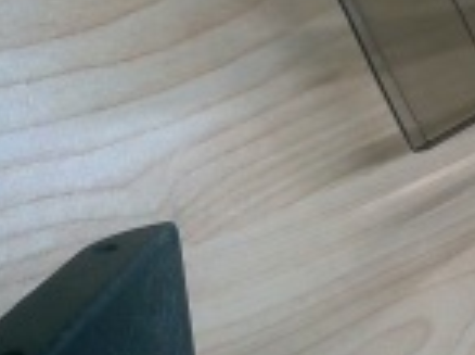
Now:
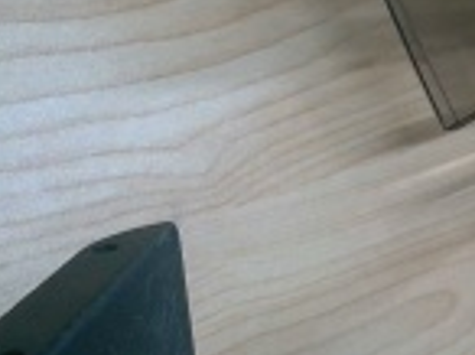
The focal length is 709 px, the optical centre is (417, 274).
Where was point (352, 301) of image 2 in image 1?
[320, 339]
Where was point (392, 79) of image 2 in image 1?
[356, 94]
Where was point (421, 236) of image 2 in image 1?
[392, 262]
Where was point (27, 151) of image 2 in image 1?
out of view
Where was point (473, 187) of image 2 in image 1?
[446, 204]
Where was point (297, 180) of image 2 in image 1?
[257, 212]
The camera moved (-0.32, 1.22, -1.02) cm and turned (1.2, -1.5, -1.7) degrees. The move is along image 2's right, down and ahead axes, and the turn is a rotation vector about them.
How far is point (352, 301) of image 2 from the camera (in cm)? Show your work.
Same point in image 1: (320, 339)
Lens distortion: small
With the camera's turn undone = (320, 339) rotated by (-1.2, 1.5, 1.7) degrees = (337, 351)
Disparity in y = 351 - 301 = 50 px
Pixels from centre = 351 - 274 = 77 px
Depth = (focal length * move down - pixels from centre * move ahead) / disparity = (709 * 1.22 - 77 * (-1.02)) / 50 = (864.98 - (-78.54)) / 50 = 943.52 / 50 = 18.9 cm
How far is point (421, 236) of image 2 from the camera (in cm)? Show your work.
Same point in image 1: (392, 262)
Lens distortion: small
With the camera's turn undone = (392, 262) rotated by (-1.2, 1.5, 1.7) degrees = (411, 276)
Disparity in y = 276 - 236 = 40 px
Pixels from centre = 276 - 274 = 2 px
Depth = (focal length * move down - pixels from centre * move ahead) / disparity = (709 * 1.22 - 2 * (-1.02)) / 40 = (864.98 - (-2.04)) / 40 = 867.02 / 40 = 21.7 cm
